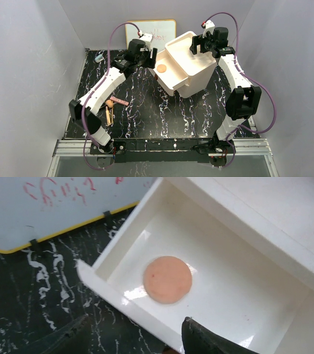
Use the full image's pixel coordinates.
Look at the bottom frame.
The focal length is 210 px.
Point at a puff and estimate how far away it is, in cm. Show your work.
Pixel: (167, 279)
Edge pixels: (143, 280), (192, 280)
Size in the image = 192 - 143 = 49 px
Real size ~ 6.1 cm
Distance from the camera = focal length * real size / size in the image = 210 * 6.1 / 49 = 26.1 cm
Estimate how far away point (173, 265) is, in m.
0.26
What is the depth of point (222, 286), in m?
0.27
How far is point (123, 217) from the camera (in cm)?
44.5
